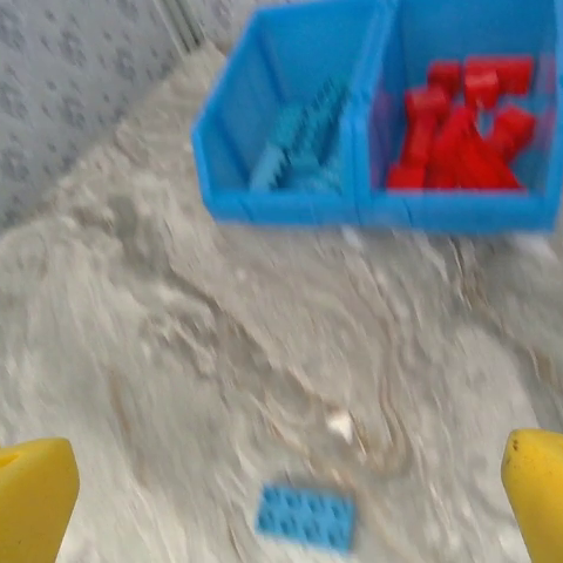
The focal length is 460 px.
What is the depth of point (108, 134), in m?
0.672
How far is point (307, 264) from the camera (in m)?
0.438
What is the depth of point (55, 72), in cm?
64.0
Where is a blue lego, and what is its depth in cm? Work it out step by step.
Location: (307, 516)
Endpoints: (260, 506), (352, 526)
Size in pixels = sqrt((352 - 260)^2 + (526 - 506)^2) = 94 px
Real size ≈ 6.4 cm
Distance = focal length * real size / size in pixels = 460 * 6.4 / 94 = 31.3 cm
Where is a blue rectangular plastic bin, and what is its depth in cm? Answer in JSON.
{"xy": [380, 43], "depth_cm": 40.4}
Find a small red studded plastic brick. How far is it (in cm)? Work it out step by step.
Location: (445, 73)
Endpoints: (427, 79), (461, 79)
Size in pixels = 461 - 427 = 34 px
Real size ≈ 3.4 cm
Distance = focal length * real size / size in pixels = 460 * 3.4 / 34 = 46.0 cm
